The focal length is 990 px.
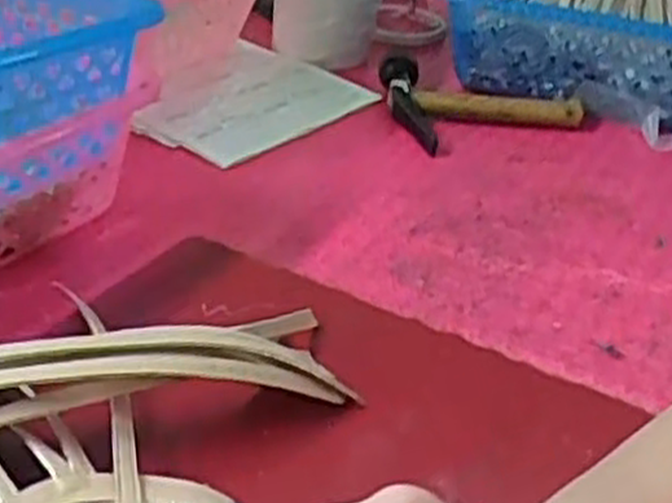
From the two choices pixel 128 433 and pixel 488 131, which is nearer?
pixel 128 433

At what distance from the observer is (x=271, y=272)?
1.870 feet

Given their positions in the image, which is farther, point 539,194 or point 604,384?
point 539,194

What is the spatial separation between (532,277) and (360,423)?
0.197 m

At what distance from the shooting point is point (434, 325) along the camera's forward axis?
55.6 cm

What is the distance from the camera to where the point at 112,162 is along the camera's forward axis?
2.000 ft

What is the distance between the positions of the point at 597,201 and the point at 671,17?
8.70 inches

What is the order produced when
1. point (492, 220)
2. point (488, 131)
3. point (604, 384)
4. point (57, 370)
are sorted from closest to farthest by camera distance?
point (57, 370)
point (604, 384)
point (492, 220)
point (488, 131)

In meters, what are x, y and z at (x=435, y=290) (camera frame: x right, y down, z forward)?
(0.059, 0.023, 0.594)

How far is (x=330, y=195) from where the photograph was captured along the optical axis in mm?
675

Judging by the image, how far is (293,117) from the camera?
0.772 m

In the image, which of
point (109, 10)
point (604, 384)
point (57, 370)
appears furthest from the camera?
point (109, 10)

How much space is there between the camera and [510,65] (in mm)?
803

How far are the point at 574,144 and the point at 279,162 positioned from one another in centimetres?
23.2

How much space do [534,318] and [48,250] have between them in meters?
0.290

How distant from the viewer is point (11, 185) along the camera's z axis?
53.7 cm

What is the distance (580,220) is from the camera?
0.670 metres

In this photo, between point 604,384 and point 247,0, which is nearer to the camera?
point 604,384

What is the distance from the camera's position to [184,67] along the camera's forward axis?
0.775m

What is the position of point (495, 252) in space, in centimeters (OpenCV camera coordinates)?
(10.1, 0.1, 63.1)

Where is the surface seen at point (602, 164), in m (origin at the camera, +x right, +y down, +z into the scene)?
(0.197, -0.064, 0.737)

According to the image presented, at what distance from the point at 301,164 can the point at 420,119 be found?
0.394 feet

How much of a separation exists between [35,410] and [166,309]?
13.1 centimetres
